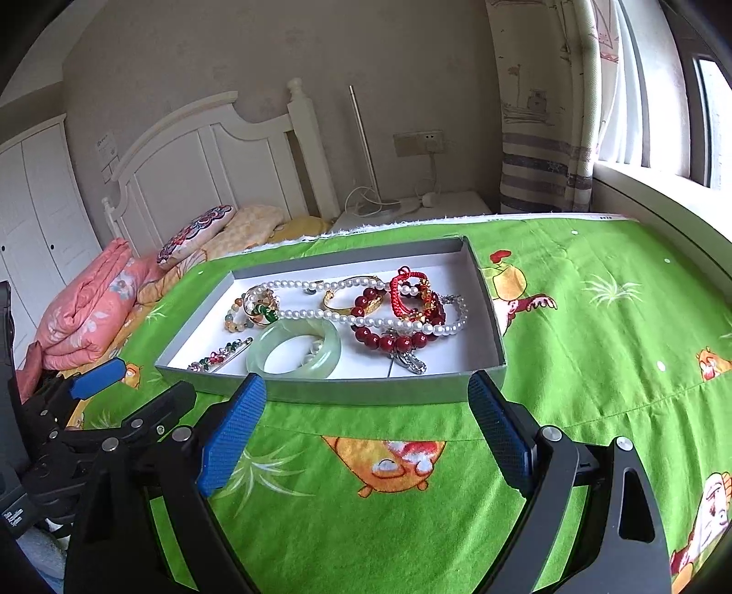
Straight-line distance, the surface at (298, 198) to the surface at (495, 110): 82.5cm.
In the depth comparison of the surface at (298, 198) and the surface at (200, 271), the closer one is the surface at (200, 271).
Of the two, the surface at (495, 110) and the surface at (418, 468), the farther is the surface at (495, 110).
The surface at (267, 529) lies at roughly 11.3cm from the camera.
In this photo, of the surface at (259, 228) and the surface at (535, 161), the one closer to the camera is the surface at (535, 161).
Between the surface at (535, 161) and the surface at (267, 529), the distance is 82.5cm.
